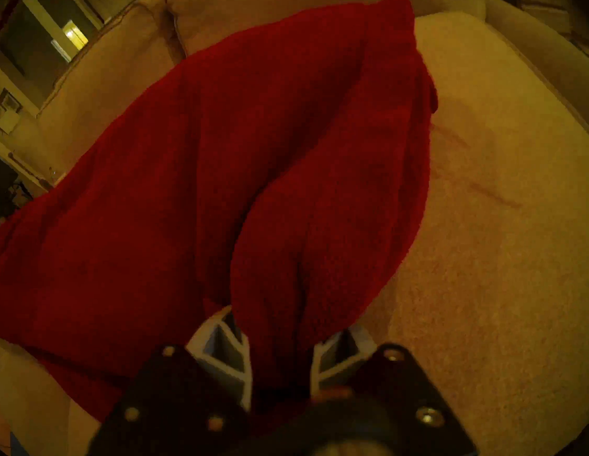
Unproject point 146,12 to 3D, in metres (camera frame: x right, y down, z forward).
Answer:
(-0.329, -0.490, 0.467)

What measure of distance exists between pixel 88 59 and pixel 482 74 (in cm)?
81.6

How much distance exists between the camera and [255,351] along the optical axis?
85 mm

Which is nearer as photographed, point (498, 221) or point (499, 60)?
point (498, 221)

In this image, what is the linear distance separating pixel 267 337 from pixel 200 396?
3.0cm

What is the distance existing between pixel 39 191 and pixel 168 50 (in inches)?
169.63

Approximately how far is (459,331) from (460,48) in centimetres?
32.7

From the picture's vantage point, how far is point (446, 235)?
0.480 ft

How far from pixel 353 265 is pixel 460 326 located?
0.081 meters

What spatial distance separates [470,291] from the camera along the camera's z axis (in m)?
0.124

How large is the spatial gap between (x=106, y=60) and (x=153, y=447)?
0.770m

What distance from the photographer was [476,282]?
126 millimetres

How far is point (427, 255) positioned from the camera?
14.4cm

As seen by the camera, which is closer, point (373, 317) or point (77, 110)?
point (373, 317)

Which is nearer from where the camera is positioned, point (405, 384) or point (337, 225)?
point (405, 384)

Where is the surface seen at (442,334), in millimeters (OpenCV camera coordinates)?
(73, 52, 119)

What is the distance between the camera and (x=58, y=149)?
67.9 centimetres

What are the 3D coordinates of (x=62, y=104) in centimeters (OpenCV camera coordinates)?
(-66.2, -36.2, 58.6)

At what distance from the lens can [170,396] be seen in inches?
2.28

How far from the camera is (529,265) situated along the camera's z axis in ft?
0.389

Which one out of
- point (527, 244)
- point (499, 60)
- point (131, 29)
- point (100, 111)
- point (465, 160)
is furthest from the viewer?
point (100, 111)

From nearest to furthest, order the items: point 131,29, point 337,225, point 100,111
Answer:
point 337,225 < point 131,29 < point 100,111

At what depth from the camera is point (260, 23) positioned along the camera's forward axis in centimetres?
42.5
